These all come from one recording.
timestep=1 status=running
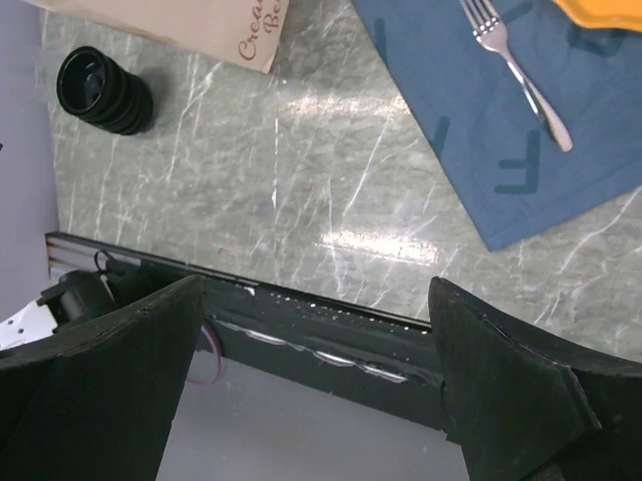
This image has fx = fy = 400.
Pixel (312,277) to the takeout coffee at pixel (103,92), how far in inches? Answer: 14
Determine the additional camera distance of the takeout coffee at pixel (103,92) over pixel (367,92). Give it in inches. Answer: 3
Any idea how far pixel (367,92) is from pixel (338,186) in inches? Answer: 4
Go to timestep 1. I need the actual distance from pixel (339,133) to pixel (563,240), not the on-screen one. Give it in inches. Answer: 10
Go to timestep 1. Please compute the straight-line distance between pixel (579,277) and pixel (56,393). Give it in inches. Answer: 16
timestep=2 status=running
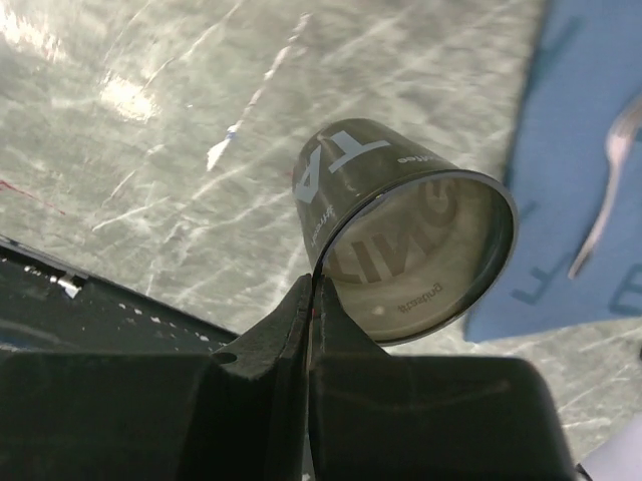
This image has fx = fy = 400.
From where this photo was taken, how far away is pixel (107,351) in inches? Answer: 11
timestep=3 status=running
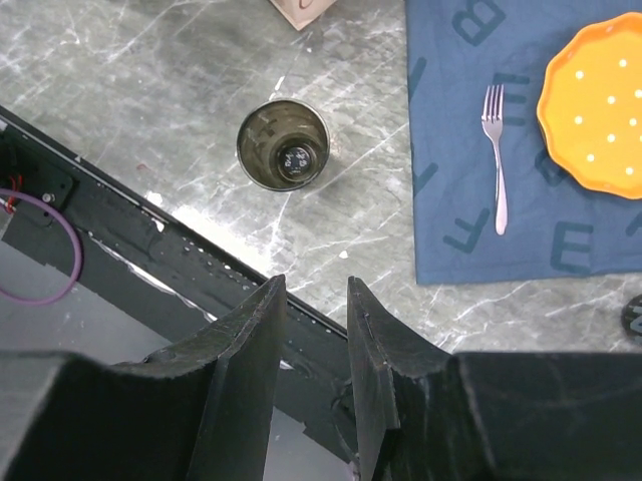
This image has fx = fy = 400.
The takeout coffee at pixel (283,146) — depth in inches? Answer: 18
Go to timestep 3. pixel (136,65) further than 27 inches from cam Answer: no
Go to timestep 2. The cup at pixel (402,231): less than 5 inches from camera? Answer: no
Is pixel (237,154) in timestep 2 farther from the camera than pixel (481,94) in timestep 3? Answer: no
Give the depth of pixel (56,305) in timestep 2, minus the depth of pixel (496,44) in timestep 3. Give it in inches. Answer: -7
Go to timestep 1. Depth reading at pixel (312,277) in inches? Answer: 19
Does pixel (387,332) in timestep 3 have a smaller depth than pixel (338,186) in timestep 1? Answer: yes
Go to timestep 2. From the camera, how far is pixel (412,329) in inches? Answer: 7
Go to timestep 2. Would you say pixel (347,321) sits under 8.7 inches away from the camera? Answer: yes
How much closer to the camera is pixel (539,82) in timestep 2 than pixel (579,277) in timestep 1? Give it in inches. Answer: 4
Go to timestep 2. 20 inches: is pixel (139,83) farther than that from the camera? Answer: no
